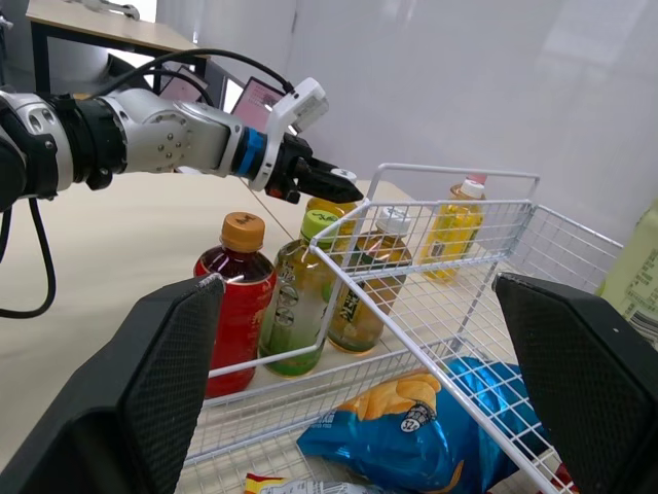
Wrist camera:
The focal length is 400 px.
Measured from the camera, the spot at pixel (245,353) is 12.8 in away.
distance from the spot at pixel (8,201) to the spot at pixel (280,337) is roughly 8.9 in
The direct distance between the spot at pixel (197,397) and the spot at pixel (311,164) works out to 13.4 in.
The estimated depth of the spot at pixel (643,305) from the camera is 8.7 in.
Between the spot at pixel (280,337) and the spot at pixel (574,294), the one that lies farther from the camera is the spot at pixel (280,337).
